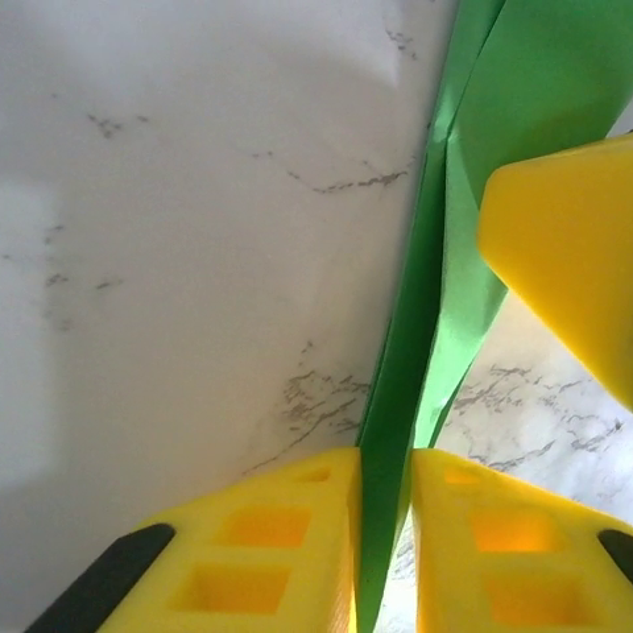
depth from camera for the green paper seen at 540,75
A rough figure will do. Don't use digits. Ten centimetres
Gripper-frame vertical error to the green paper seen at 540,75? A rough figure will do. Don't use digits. Up six centimetres
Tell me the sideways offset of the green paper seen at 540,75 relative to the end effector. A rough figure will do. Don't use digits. Right three centimetres
